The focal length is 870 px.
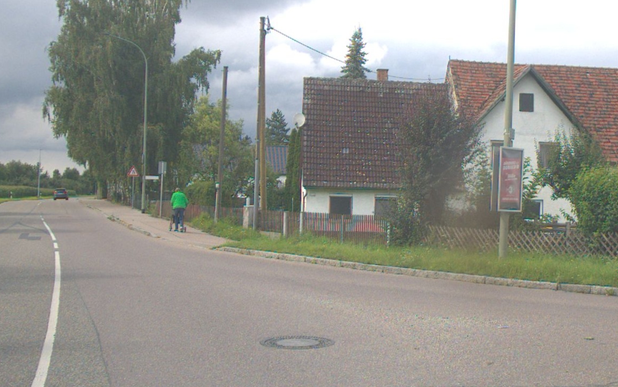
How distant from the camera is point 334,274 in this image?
16411 mm

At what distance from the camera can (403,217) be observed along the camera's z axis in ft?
86.3

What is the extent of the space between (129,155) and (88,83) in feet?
21.6

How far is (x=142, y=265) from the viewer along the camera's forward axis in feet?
60.4

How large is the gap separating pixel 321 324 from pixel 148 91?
59394mm

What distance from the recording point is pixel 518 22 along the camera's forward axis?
1729cm

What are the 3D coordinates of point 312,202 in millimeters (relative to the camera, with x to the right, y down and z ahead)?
(179, 362, 39303)

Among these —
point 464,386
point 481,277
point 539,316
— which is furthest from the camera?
point 481,277

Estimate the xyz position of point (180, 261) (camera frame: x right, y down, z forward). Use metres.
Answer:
(-2.85, 1.44, 19.63)

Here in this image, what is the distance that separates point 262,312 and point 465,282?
529 centimetres

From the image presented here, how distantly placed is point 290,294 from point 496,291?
3303 mm

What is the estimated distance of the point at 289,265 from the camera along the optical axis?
721 inches

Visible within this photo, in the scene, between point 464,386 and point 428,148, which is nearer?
point 464,386

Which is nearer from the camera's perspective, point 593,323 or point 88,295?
point 593,323

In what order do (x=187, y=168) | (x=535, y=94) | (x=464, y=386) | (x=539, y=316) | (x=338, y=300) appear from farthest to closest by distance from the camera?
(x=187, y=168)
(x=535, y=94)
(x=338, y=300)
(x=539, y=316)
(x=464, y=386)

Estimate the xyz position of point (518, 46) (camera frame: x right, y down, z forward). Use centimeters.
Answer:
(426, -285, 1737)

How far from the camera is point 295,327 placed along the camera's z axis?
9961 millimetres

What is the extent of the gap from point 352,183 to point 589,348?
30.7 m

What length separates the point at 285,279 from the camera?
613 inches

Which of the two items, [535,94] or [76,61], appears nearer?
[535,94]

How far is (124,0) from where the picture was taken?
70.6 m

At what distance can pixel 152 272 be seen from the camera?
55.0ft

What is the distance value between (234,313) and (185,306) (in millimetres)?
1117
